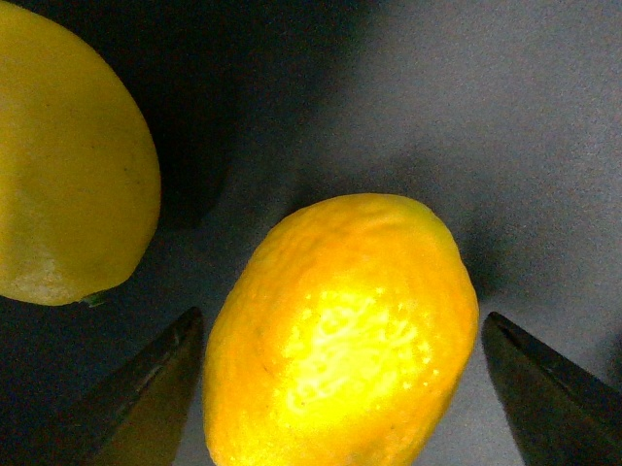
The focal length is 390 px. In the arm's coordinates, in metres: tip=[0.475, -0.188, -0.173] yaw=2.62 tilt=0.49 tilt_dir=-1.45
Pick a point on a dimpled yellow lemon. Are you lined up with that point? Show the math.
Dimpled yellow lemon: at (340, 292)
Spot straight below the gripper: (341, 324)
Error right in the picture ≈ 0.006 m
Error up in the picture ≈ 0.017 m
Picture right, in the arm's axes = (cos(yaw), sin(yaw)) = (cos(2.62), sin(2.62)) = (-0.867, 0.498)
Picture up, in the arm's axes = (-sin(yaw), cos(yaw)) = (-0.498, -0.867)
Move = error right * picture right + error up * picture up = 0.006 * (-0.867, 0.498) + 0.017 * (-0.498, -0.867) = (-0.014, -0.012) m
Goal = tip + move = (0.475, -0.188) + (-0.014, -0.012) = (0.461, -0.200) m
Distance to move = sqrt((-0.014)^2 + (-0.012)^2) = 0.018 m
Lined up (within 0.02 m)? 0.018 < 0.02, so yes
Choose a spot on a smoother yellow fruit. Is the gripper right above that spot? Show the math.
Smoother yellow fruit: at (68, 165)
Spot straight below the gripper: (341, 324)
Error right in the picture ≈ -0.054 m
Error up in the picture ≈ 0.039 m
Picture right, in the arm's axes = (cos(yaw), sin(yaw)) = (cos(2.62), sin(2.62)) = (-0.867, 0.498)
Picture up, in the arm's axes = (-sin(yaw), cos(yaw)) = (-0.498, -0.867)
Move = error right * picture right + error up * picture up = -0.054 * (-0.867, 0.498) + 0.039 * (-0.498, -0.867) = (0.027, -0.061) m
Goal = tip + move = (0.475, -0.188) + (0.027, -0.061) = (0.502, -0.249) m
Distance to move = sqrt(0.027^2 + (-0.061)^2) = 0.067 m
Lined up (within 0.02 m)? 0.067 >= 0.02, so no
